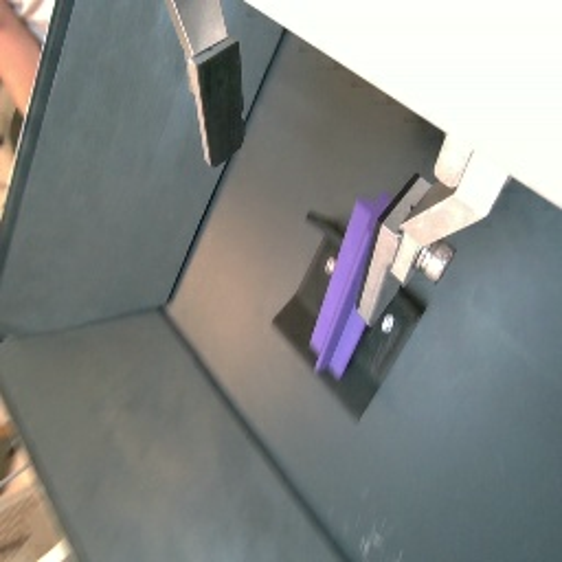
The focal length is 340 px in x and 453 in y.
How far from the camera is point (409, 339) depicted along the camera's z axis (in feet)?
1.143

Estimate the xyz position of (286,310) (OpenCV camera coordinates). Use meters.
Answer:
(0.013, 0.025, 0.388)

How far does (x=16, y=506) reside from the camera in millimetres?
1055

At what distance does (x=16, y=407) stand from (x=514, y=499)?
56.6 centimetres

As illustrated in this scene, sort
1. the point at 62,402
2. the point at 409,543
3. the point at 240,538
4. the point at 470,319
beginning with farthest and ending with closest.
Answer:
the point at 62,402 > the point at 240,538 > the point at 409,543 > the point at 470,319

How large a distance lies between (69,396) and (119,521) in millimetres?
143

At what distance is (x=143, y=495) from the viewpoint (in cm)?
39.8

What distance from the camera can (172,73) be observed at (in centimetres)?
39.6

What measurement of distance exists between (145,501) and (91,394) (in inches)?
5.24

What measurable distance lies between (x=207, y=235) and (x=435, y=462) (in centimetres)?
33.6

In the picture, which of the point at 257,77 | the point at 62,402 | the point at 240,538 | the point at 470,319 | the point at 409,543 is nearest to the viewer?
the point at 470,319

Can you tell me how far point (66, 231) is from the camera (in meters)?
0.440

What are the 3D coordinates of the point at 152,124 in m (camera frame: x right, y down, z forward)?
(-0.148, -0.142, 0.412)

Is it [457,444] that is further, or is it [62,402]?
[62,402]

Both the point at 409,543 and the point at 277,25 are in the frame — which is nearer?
the point at 409,543

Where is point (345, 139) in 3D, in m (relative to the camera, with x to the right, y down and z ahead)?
(0.078, -0.117, 0.375)

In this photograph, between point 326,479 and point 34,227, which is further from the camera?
point 34,227

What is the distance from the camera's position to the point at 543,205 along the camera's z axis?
29.6 centimetres

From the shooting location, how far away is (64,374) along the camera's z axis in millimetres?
458

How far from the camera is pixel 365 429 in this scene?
373 millimetres

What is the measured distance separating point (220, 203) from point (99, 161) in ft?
0.496

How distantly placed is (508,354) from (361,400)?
0.450 feet

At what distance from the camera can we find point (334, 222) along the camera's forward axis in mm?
381
